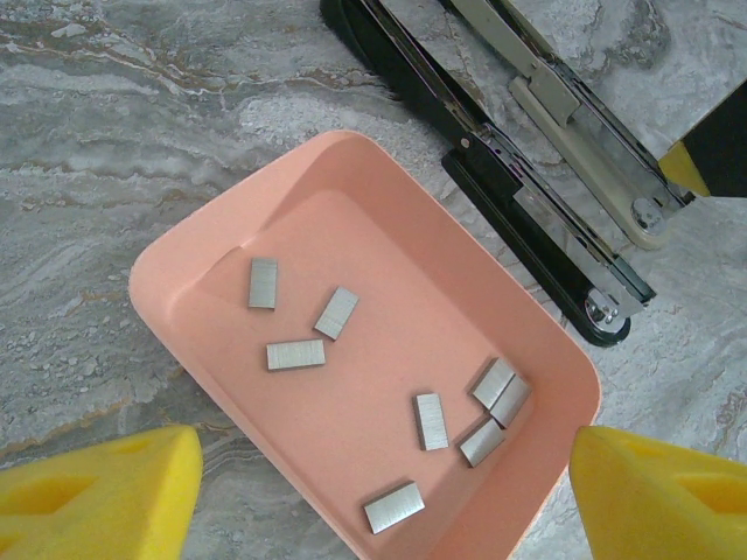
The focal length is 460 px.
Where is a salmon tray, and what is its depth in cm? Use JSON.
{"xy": [175, 315], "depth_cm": 20.8}
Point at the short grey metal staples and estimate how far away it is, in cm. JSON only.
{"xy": [294, 352], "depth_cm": 21.3}
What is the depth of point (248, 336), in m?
0.214
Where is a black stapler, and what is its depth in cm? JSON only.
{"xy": [467, 163], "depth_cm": 27.7}
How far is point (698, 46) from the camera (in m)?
0.418
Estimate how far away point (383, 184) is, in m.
0.234
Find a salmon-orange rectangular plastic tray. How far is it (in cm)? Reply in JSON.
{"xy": [153, 292], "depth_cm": 19.1}
